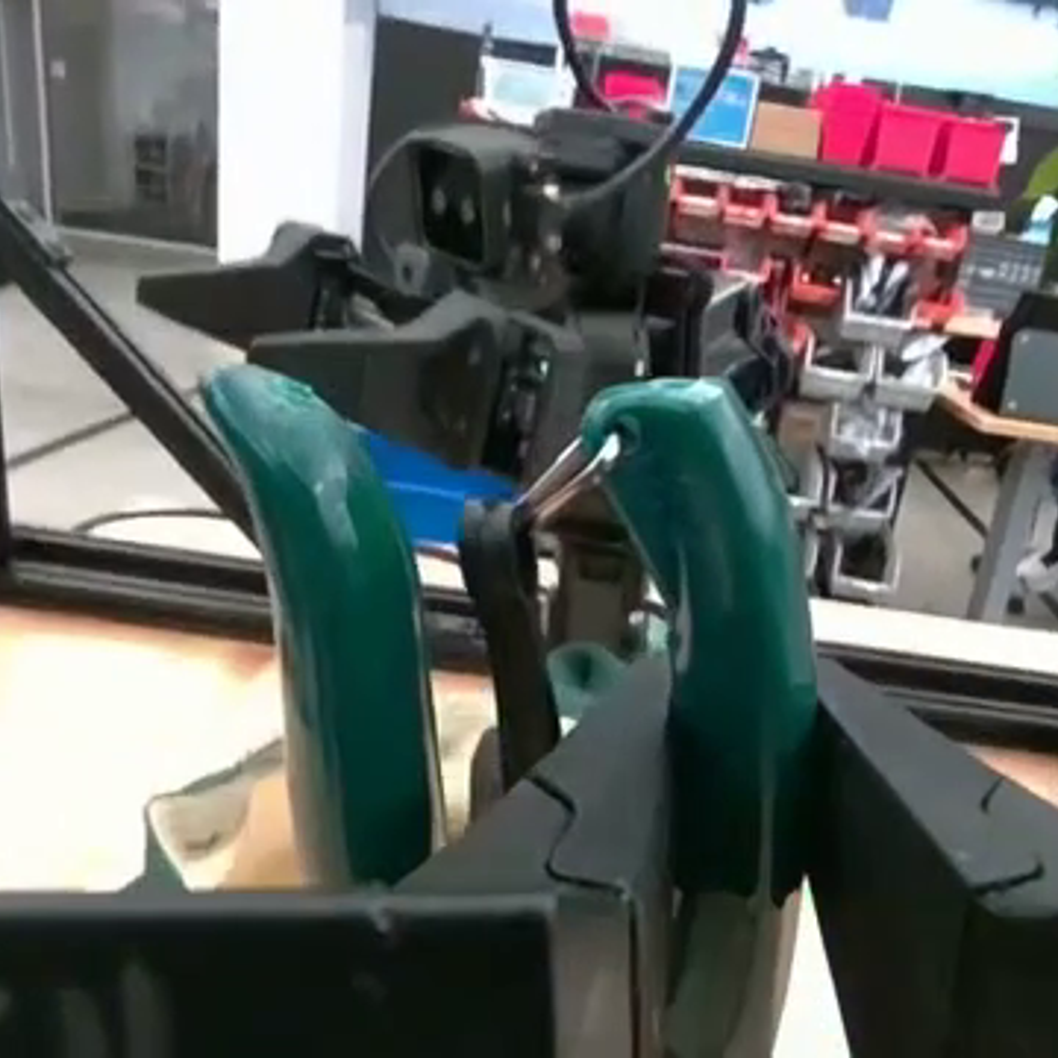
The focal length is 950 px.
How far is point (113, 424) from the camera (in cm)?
328.4
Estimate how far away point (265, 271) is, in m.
0.375
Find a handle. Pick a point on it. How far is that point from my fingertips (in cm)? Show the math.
Where the fingertips would meet: at (725, 693), depth ≈ 10.9 cm
Handle: at (692, 483), depth ≈ 8.7 cm
Forward = object depth - fingertip depth = 8.7 - 10.9 = -2.2 cm
Right of the fingertips ≈ -0.5 cm
Down from the fingertips ≈ -2.3 cm
Straight-line distance = √(forward² + right² + down²) = √((-2.2)² + (-0.5)² + (-2.3)²) = 3.2 cm
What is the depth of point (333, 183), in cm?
473.4
